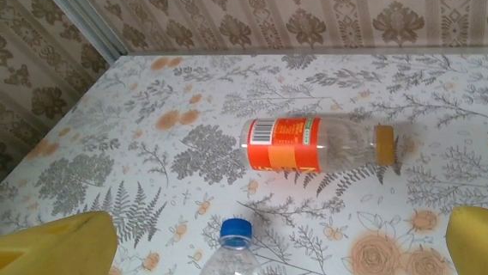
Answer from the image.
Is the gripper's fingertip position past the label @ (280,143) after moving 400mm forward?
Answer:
yes
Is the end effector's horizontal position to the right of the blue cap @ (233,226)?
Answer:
yes
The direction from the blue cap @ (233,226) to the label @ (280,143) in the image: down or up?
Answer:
up
